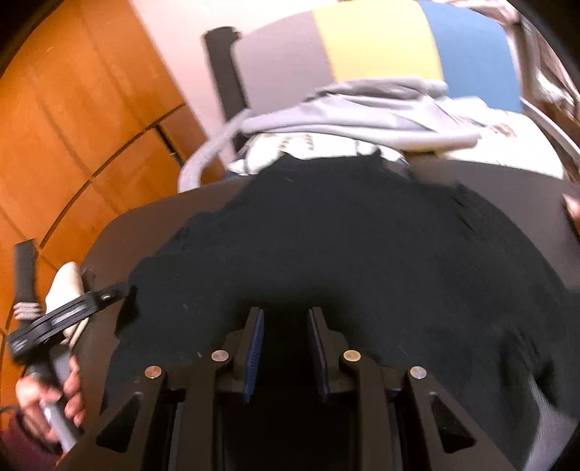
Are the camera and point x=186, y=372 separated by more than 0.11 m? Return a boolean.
False
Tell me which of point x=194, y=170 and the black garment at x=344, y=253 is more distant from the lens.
Point x=194, y=170.
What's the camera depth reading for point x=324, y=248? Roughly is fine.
0.19 m.
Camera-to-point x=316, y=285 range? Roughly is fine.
0.17 m.
